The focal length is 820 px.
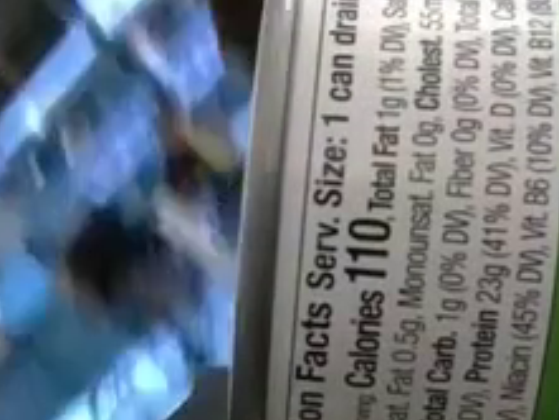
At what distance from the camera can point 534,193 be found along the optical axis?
7.1 cm

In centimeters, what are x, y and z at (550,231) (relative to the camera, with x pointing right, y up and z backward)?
(2.4, -0.2, -7.1)

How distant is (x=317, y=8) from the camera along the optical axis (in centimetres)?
7.7

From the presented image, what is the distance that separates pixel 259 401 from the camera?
75 mm

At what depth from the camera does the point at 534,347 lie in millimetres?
71

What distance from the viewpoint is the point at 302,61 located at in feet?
0.24

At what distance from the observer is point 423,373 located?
0.07 m

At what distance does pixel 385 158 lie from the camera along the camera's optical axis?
72mm

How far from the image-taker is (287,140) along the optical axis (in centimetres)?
7.3

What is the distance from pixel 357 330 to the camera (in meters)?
0.07

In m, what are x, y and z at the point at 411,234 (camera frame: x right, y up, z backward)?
(0.011, -0.002, -0.071)

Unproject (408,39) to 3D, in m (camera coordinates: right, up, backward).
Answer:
(0.012, 0.015, -0.076)

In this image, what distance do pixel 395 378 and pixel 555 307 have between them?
1.5 centimetres

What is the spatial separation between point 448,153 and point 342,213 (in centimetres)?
1.1
